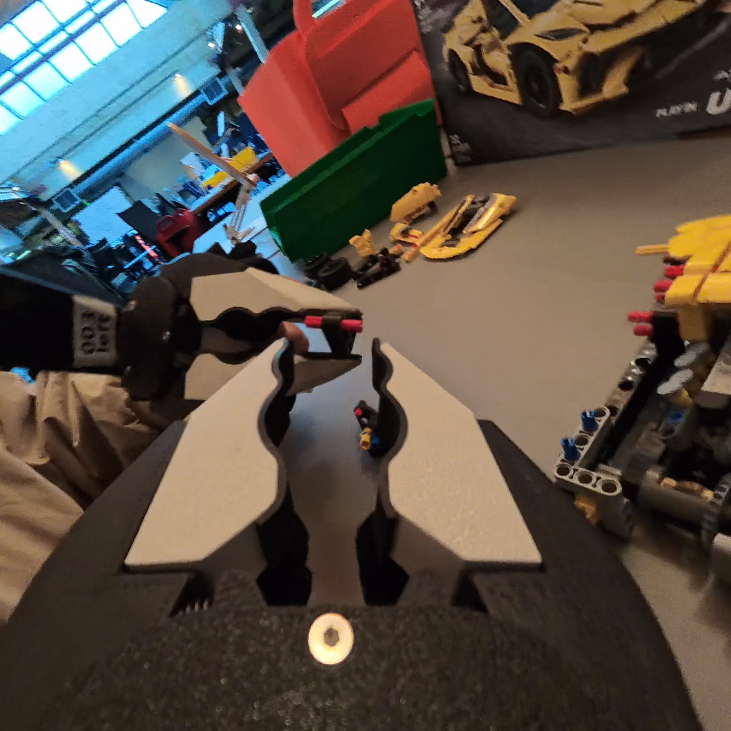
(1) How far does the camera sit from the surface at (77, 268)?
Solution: Roughly 263.0 centimeters from the viewpoint.
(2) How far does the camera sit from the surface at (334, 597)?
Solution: Roughly 18.9 centimeters from the viewpoint.
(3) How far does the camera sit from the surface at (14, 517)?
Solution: Roughly 26.3 centimeters from the viewpoint.
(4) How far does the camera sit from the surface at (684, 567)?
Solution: Roughly 14.3 centimeters from the viewpoint.
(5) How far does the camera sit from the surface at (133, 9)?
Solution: Roughly 495.5 centimeters from the viewpoint.
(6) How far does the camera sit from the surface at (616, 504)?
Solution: Roughly 14.1 centimeters from the viewpoint.
